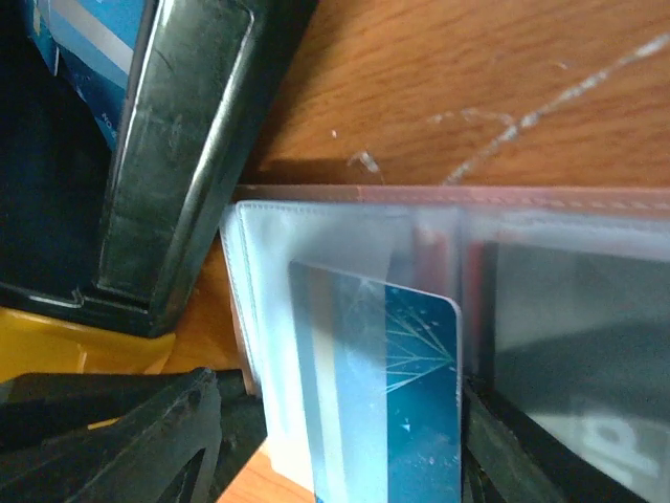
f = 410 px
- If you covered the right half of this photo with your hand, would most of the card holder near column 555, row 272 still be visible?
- no
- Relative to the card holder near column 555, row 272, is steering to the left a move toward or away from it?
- away from
